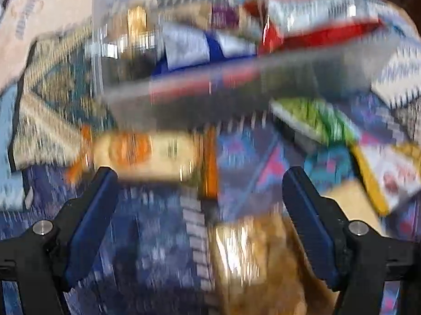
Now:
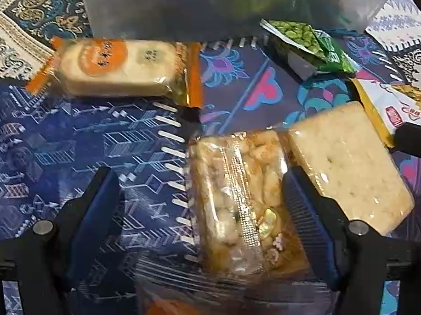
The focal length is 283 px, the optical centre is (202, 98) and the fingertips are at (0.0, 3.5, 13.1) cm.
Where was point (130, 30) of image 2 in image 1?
[152, 122]
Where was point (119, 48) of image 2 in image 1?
[143, 143]
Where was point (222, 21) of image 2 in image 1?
[234, 104]
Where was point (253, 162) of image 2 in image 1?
[259, 242]
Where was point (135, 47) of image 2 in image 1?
[158, 144]
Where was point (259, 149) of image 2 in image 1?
[264, 229]
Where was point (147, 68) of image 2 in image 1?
[170, 163]
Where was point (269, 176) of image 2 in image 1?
[272, 254]
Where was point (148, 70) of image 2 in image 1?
[170, 165]
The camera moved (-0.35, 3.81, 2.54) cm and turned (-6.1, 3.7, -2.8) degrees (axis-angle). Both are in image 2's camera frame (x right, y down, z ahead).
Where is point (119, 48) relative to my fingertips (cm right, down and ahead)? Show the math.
Same point in image 1: (143, 143)
Lens distortion: small
Corrected for the turn = (143, 143) rotated by (6.1, -3.7, 2.8) degrees = (123, 110)
Disparity in y = 110 - 48 = 62 px
Pixels from centre = 110 - 98 = 12 px
Depth = (focal length * move down - pixels from centre * move ahead) / disparity = (283 * 3.81 - 12 * 2.54) / 62 = (1078.23 - 30.48) / 62 = 1047.75 / 62 = 16.9 cm
Right of the camera: about -5.2 cm
Down from the camera: about -3.1 cm
Offset = (right, down, depth) - fingertips = (-5.2, -3.1, 16.9) - (0.0, 3.5, 13.1) = (-5.2, -6.6, 3.8) cm
Between the fingers? no
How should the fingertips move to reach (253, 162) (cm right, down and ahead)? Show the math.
Same point in image 1: (259, 242)
Lens distortion: too large to triangulate
Estimated depth: about 12.3 cm
Right of the camera = (x - centre x) * depth / focal length = (253 - 202) * 12.3 / 283 = 2.2 cm
Down from the camera = (y - centre y) * depth / focal length = (162 - 98) * 12.3 / 283 = 2.8 cm
Offset = (right, down, depth) - fingertips = (2.2, 2.8, 12.3) - (0.0, 3.5, 13.1) = (2.2, -0.7, -0.8) cm
Between the fingers? maybe
